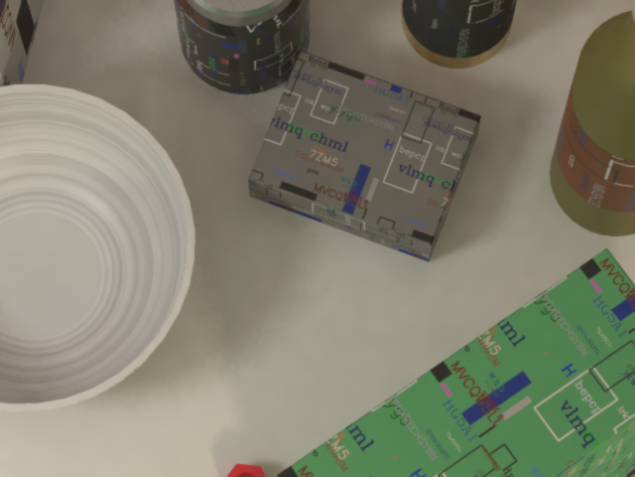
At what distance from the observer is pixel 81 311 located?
1.246 m

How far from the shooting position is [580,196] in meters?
1.223

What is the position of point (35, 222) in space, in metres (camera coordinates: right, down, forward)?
(-0.130, -0.008, 1.258)

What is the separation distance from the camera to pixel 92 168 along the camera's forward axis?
1.252 meters

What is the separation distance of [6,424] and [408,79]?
0.812 feet

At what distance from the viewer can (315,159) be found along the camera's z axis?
1239mm

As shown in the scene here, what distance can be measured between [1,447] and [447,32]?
0.276 metres

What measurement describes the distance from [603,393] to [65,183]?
0.331m

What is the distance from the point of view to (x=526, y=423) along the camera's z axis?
1026 millimetres

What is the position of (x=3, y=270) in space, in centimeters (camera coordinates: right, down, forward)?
(-14.4, 1.5, 125.1)

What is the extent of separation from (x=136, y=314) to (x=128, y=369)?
0.177 feet

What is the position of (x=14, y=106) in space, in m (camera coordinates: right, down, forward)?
(-0.137, -0.060, 1.233)

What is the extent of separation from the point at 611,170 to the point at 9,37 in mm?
277

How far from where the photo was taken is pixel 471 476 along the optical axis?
3.348 ft

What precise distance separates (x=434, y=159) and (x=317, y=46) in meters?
0.089

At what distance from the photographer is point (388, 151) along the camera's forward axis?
124.0 cm

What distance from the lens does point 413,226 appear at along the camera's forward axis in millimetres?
1231

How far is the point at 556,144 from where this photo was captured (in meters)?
1.238
